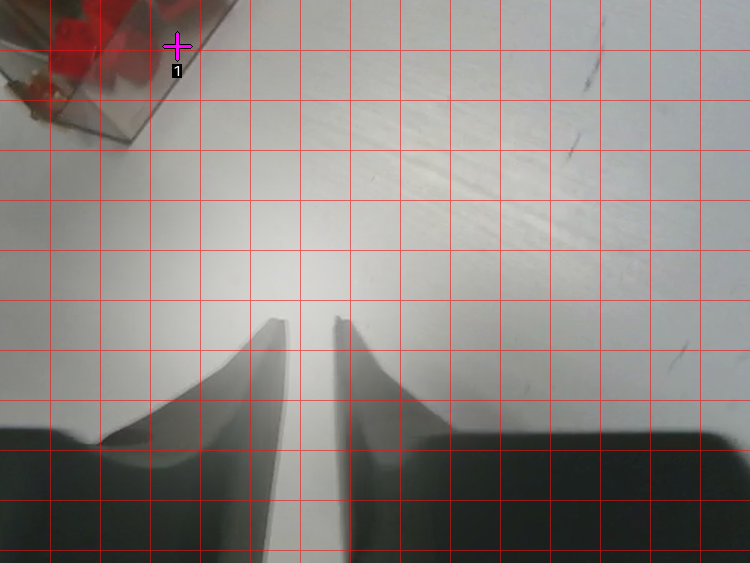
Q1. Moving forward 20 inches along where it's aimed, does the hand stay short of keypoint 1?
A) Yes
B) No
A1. B

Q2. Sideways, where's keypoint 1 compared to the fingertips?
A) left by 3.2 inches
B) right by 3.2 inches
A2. A

